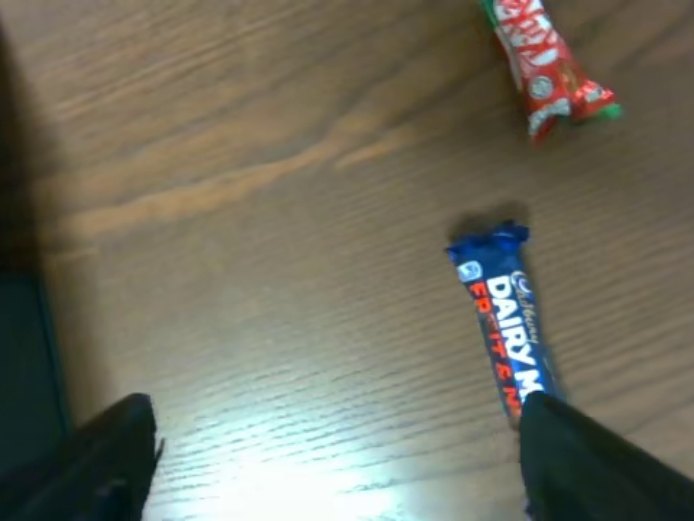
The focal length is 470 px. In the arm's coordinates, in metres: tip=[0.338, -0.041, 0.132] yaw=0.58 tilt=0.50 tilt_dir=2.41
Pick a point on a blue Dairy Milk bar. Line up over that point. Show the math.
Blue Dairy Milk bar: pixel (508, 333)
Where the gripper would land: (371, 343)
Gap right in the picture ~ 0.061 m
Gap up in the picture ~ 0.009 m
Picture right, in the arm's axes = (cos(yaw), sin(yaw)) = (cos(0.58), sin(0.58)) = (0.836, 0.548)
Picture up, in the arm's axes = (-sin(yaw), cos(yaw)) = (-0.548, 0.836)
Move = gap right * picture right + gap up * picture up = 0.061 * (0.836, 0.548) + 0.009 * (-0.548, 0.836) = (0.046, 0.041) m
Target = tip + move = (0.338, -0.041) + (0.046, 0.041) = (0.384, 0.000) m
Distance to move = sqrt(0.046**2 + 0.041**2) = 0.062 m
Already lined up (within 0.02 m)? 0.062 >= 0.02, so no
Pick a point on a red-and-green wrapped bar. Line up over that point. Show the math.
Red-and-green wrapped bar: pixel (541, 42)
Where the gripper would land: (371, 343)
Gap right in the picture ~ 0.075 m
Gap up in the picture ~ 0.134 m
Picture right, in the arm's axes = (cos(yaw), sin(yaw)) = (cos(0.58), sin(0.58)) = (0.836, 0.548)
Picture up, in the arm's axes = (-sin(yaw), cos(yaw)) = (-0.548, 0.836)
Move = gap right * picture right + gap up * picture up = 0.075 * (0.836, 0.548) + 0.134 * (-0.548, 0.836) = (-0.011, 0.153) m
Target = tip + move = (0.338, -0.041) + (-0.011, 0.153) = (0.327, 0.112) m
Distance to move = sqrt((-0.011)**2 + 0.153**2) = 0.153 m
Already lined up (within 0.02 m)? 0.153 >= 0.02, so no
